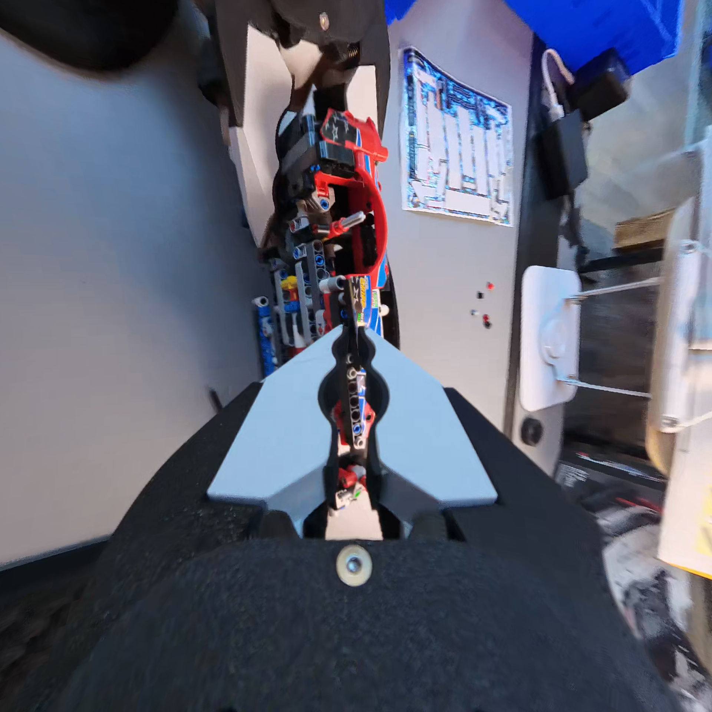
- camera-to-spot at (x=602, y=376) distance: 216.0 centimetres.
- d(the spot at (x=656, y=36), the spot at (x=442, y=405)): 68.4 centimetres.
- sensor-to-spot at (x=234, y=180) distance: 24.3 centimetres.
- depth order the spot at (x=532, y=368) vs the spot at (x=442, y=405) - farther: The spot at (x=532, y=368).
- depth to the spot at (x=192, y=60): 22.5 centimetres.
- spatial distance the spot at (x=192, y=60) to the spot at (x=532, y=368): 52.7 centimetres.
- depth to the spot at (x=532, y=167): 44.5 centimetres.
- camera depth of the spot at (x=656, y=36): 41.3 centimetres.
